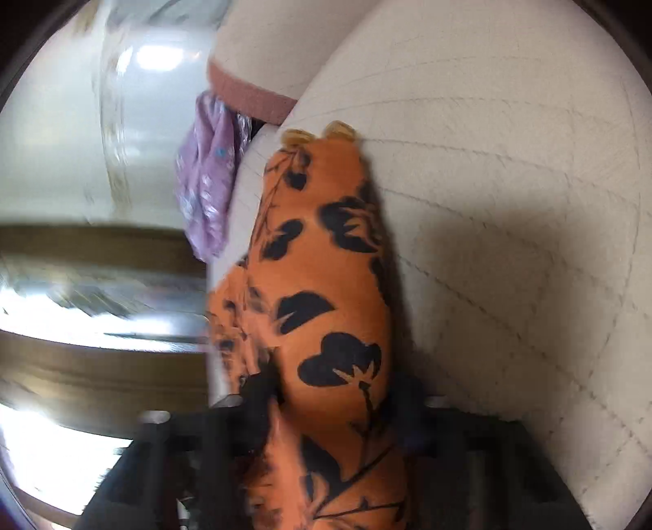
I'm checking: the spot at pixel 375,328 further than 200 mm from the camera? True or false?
false
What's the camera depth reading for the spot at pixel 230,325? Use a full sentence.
The spot at pixel 230,325 has a depth from the camera of 236 mm.
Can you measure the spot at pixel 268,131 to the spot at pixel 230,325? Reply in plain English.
Straight-line distance, the spot at pixel 268,131 to the spot at pixel 230,325: 374 mm.
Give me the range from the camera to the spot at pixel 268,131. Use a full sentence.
The spot at pixel 268,131 lies at roughly 406 mm from the camera.
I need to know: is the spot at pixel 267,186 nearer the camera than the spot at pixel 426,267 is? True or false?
false
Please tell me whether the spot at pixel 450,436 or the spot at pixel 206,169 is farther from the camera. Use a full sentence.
Depth comparison of the spot at pixel 450,436 and the spot at pixel 206,169: the farther is the spot at pixel 206,169.
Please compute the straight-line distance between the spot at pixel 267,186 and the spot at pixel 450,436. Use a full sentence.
The segment joining the spot at pixel 267,186 and the spot at pixel 450,436 has a length of 153 mm.
